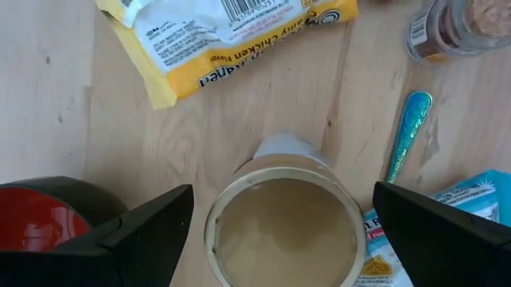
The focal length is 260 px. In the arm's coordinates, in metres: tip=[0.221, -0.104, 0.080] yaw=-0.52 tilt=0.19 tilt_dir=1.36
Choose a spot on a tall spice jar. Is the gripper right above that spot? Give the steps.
Tall spice jar: pixel (281, 219)
Going straight down, the gripper lands at: (281, 191)
Offset right in the picture ≈ -0.001 m
Offset up in the picture ≈ -0.003 m
Picture right, in the arm's axes = (cos(yaw), sin(yaw)) = (cos(-0.52), sin(-0.52)) = (0.868, -0.497)
Picture up, in the arm's axes = (-sin(yaw), cos(yaw)) = (0.497, 0.868)
Move = offset right × picture right + offset up × picture up = -0.001 × (0.868, -0.497) + (-0.003) × (0.497, 0.868) = (-0.002, -0.002) m
Target = tip + move = (0.221, -0.104) + (-0.002, -0.002) = (0.219, -0.106) m
Length of the move = √((-0.002)² + (-0.002)²) = 0.003 m
Lined up (within 0.02 m)? 0.003 < 0.02, so yes
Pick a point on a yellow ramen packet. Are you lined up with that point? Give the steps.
Yellow ramen packet: pixel (219, 40)
Going straight down, the gripper lands at: (281, 191)
Offset right in the picture ≈ -0.035 m
Offset up in the picture ≈ 0.072 m
Picture right, in the arm's axes = (cos(yaw), sin(yaw)) = (cos(-0.52), sin(-0.52)) = (0.868, -0.497)
Picture up, in the arm's axes = (-sin(yaw), cos(yaw)) = (0.497, 0.868)
Move = offset right × picture right + offset up × picture up = -0.035 × (0.868, -0.497) + 0.072 × (0.497, 0.868) = (0.005, 0.080) m
Target = tip + move = (0.221, -0.104) + (0.005, 0.080) = (0.226, -0.024) m
Length of the move = √(0.005² + 0.080²) = 0.080 m
Lined up (within 0.02 m)? 0.080 ≥ 0.02, so no
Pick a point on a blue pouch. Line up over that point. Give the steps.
Blue pouch: pixel (472, 195)
Going straight down, the gripper lands at: (281, 191)
Offset right in the picture ≈ 0.125 m
Offset up in the picture ≈ -0.023 m
Picture right, in the arm's axes = (cos(yaw), sin(yaw)) = (cos(-0.52), sin(-0.52)) = (0.868, -0.497)
Picture up, in the arm's axes = (-sin(yaw), cos(yaw)) = (0.497, 0.868)
Move = offset right × picture right + offset up × picture up = 0.125 × (0.868, -0.497) + (-0.023) × (0.497, 0.868) = (0.097, -0.082) m
Target = tip + move = (0.221, -0.104) + (0.097, -0.082) = (0.318, -0.186) m
Length of the move = √(0.097² + (-0.082)²) = 0.127 m
Lined up before the move (within 0.02 m)? 0.127 ≥ 0.02, so no
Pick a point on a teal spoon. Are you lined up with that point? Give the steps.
Teal spoon: pixel (406, 131)
Going straight down, the gripper lands at: (281, 191)
Offset right in the picture ≈ 0.091 m
Offset up in the picture ≈ 0.016 m
Picture right, in the arm's axes = (cos(yaw), sin(yaw)) = (cos(-0.52), sin(-0.52)) = (0.868, -0.497)
Picture up, in the arm's axes = (-sin(yaw), cos(yaw)) = (0.497, 0.868)
Move = offset right × picture right + offset up × picture up = 0.091 × (0.868, -0.497) + 0.016 × (0.497, 0.868) = (0.087, -0.031) m
Target = tip + move = (0.221, -0.104) + (0.087, -0.031) = (0.308, -0.135) m
Length of the move = √(0.087² + (-0.031)²) = 0.092 m
Lined up (within 0.02 m)? 0.092 ≥ 0.02, so no
